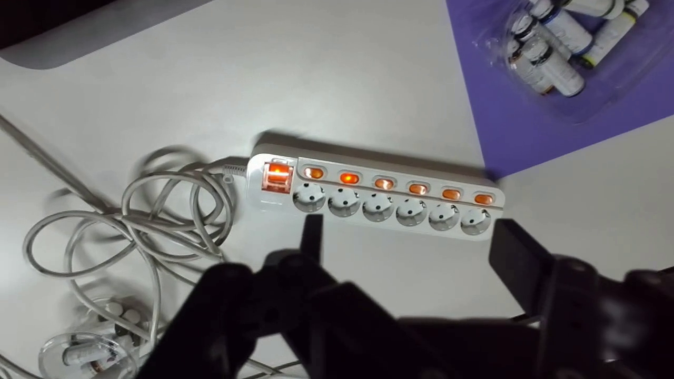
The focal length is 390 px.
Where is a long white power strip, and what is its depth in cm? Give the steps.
Location: (396, 198)
Edge pixels: (246, 174), (501, 214)
Span in pixels = √((501 - 246)² + (214 - 174)²) = 258 px
Real span ≈ 31.4 cm
Distance from the camera = focal length × real span / span in pixels = 390 × 31.4 / 258 = 47.5 cm
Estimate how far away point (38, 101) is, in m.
0.425
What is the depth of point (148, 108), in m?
0.435
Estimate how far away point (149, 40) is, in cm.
40.7
